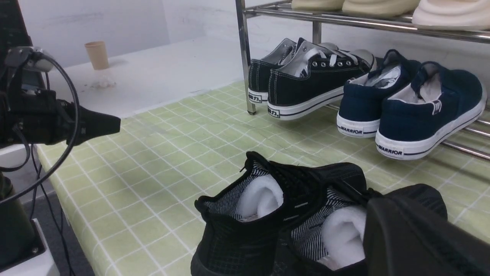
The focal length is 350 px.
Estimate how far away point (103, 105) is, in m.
0.981
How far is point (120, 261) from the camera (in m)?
0.424
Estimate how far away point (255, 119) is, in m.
0.750
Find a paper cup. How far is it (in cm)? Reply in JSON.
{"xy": [96, 47], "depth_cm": 125.9}
